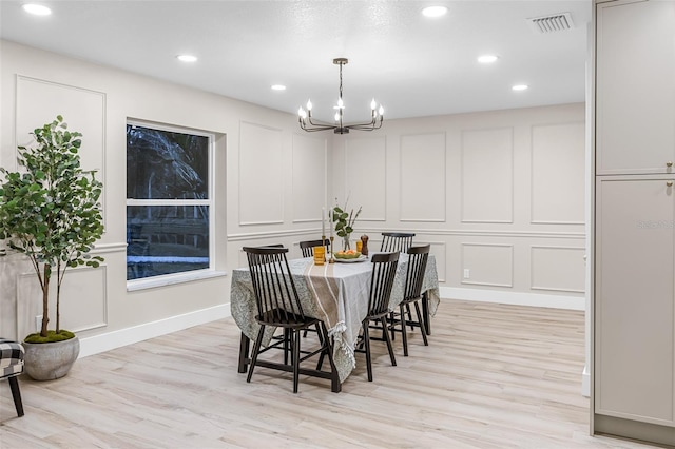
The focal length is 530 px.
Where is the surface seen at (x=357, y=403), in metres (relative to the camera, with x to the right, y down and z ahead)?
(0.12, 1.12, 3.30)

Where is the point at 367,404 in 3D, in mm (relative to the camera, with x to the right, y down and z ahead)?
(187, 1117, 3285)

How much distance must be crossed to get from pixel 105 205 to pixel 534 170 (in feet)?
15.9

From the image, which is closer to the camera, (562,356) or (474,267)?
(562,356)

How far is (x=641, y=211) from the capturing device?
2.68m

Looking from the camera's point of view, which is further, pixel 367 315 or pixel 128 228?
pixel 128 228

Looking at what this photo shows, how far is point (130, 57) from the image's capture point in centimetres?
422

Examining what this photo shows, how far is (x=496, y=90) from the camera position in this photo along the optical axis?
5.46 metres

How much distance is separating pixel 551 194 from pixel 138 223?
4.69 meters

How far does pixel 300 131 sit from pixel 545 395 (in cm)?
471

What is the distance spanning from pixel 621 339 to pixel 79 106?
4183 mm

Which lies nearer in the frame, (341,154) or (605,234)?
(605,234)

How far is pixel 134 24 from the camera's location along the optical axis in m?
3.47

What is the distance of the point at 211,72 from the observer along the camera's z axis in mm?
4680

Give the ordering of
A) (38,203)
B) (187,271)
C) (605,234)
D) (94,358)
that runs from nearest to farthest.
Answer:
1. (605,234)
2. (38,203)
3. (94,358)
4. (187,271)

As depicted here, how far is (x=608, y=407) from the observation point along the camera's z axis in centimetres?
277

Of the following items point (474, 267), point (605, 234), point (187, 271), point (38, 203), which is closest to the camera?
point (605, 234)

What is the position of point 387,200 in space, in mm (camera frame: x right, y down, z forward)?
(706, -334, 7457)

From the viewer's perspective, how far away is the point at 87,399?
335cm

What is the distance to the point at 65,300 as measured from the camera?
4.20 m

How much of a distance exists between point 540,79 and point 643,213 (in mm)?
2677

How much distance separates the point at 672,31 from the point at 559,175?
3.90m

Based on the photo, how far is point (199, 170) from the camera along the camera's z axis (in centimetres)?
579
